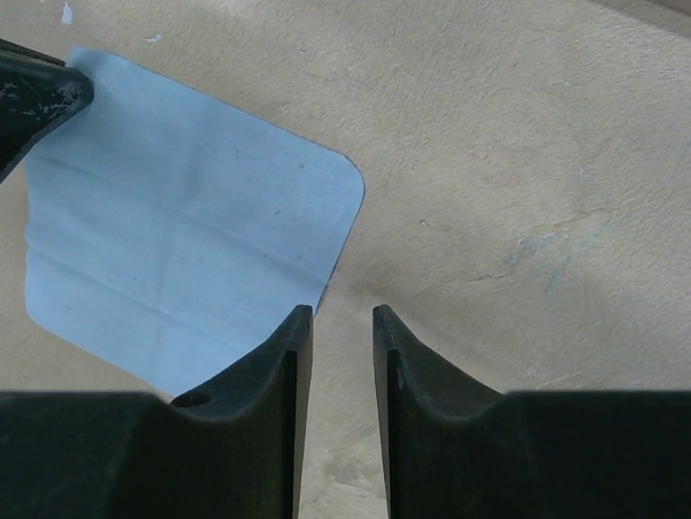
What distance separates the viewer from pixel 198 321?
19.8 cm

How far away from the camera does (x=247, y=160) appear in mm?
169

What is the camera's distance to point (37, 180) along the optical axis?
0.641 ft

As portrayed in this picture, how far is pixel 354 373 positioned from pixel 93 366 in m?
0.135

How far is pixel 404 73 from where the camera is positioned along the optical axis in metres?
0.146

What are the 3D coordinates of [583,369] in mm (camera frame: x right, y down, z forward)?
(87, 40, 162)

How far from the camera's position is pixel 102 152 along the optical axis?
18.3cm

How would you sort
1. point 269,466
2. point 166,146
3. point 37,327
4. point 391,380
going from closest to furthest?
point 269,466
point 391,380
point 166,146
point 37,327

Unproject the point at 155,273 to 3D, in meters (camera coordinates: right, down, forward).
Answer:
(-0.082, 0.006, 0.195)

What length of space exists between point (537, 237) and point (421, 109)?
0.058 metres

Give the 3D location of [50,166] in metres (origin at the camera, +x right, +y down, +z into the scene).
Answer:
(-0.126, -0.040, 0.191)

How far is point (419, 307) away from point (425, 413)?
0.110 meters

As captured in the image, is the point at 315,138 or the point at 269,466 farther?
the point at 315,138

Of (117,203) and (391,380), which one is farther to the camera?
(117,203)

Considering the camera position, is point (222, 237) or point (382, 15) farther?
point (222, 237)

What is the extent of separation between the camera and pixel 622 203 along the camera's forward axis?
5.59 inches

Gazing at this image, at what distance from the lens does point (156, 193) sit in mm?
183

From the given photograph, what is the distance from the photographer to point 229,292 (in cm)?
18.9

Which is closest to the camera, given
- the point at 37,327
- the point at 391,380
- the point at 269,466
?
the point at 269,466

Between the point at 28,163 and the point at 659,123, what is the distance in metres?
0.239

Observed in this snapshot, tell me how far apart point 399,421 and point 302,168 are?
0.105 m

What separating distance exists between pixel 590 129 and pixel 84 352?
23.8 cm

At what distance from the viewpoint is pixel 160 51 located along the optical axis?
0.538ft
